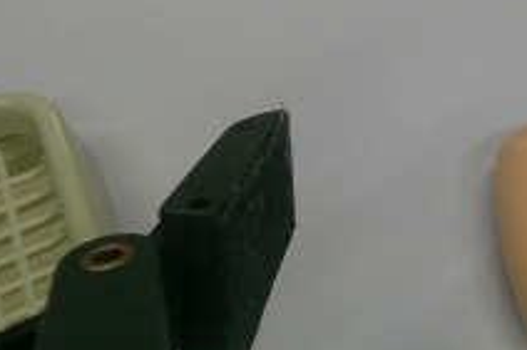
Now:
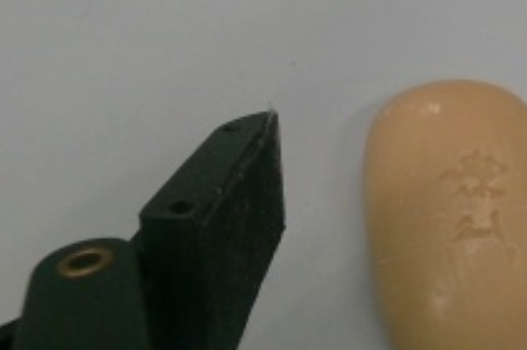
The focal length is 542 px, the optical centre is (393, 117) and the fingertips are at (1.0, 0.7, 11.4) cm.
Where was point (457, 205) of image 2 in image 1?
out of view
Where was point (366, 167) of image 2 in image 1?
[496, 182]
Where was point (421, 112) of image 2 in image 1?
out of view
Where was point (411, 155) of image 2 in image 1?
out of view
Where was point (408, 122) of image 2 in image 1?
out of view
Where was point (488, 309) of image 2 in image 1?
out of view
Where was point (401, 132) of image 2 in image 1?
[526, 156]
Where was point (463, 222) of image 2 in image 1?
out of view
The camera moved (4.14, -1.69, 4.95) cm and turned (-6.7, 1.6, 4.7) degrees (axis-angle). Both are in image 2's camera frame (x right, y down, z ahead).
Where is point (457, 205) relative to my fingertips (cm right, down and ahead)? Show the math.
Same point in image 1: out of view, so can't triangulate
Depth by eye ≈ 13.6 cm
Right of the camera = (x − centre x) × depth / focal length = (457 − 393) × 13.6 / 542 = 1.6 cm
Down from the camera = (y − centre y) × depth / focal length = (205 − 117) × 13.6 / 542 = 2.2 cm
From the fingertips = (right, down, depth) − fingertips = (1.6, 2.2, 13.6) − (1.0, 0.7, 11.4) = (0.6, 1.5, 2.2) cm
If I closed now, would that point be between the fingertips? no
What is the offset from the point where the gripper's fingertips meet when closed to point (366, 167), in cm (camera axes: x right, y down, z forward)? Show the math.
Same point in image 1: (496, 182)
Lens distortion: small
Without the rotation = (496, 182) rotated by (6.7, -1.6, -4.7) degrees = (482, 110)
Shift in x = 482 − 366 = 116 px
Pixels from centre = 482 − 393 = 89 px
Depth = (focal length × move right − pixels from centre × move ahead) / shift = (542 × 4.14 − 89 × 4.95) / 116 = (2243.88 − 440.55) / 116 = 1803.33 / 116 = 15.5 cm
Right of the camera = (x − centre x) × depth / focal length = (366 − 393) × 15.5 / 542 = -0.8 cm
Down from the camera = (y − centre y) × depth / focal length = (167 − 117) × 15.5 / 542 = 1.4 cm
From the fingertips = (right, down, depth) − fingertips = (-0.8, 1.4, 15.5) − (1.0, 0.7, 11.4) = (-1.8, 0.7, 4.1) cm
If I closed now, would that point be between the fingertips? no
